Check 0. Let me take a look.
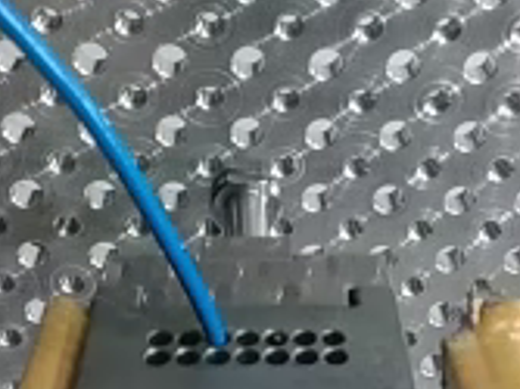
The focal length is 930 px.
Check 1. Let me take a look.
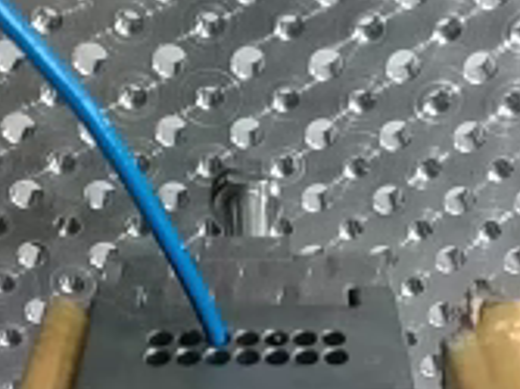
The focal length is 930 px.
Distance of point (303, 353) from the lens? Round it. 12 centimetres
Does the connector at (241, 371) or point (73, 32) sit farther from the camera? point (73, 32)
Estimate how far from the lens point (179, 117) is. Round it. 25 centimetres
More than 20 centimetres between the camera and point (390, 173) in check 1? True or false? true
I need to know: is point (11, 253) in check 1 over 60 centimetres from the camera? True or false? false
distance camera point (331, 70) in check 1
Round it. 24 centimetres
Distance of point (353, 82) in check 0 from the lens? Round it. 24 centimetres
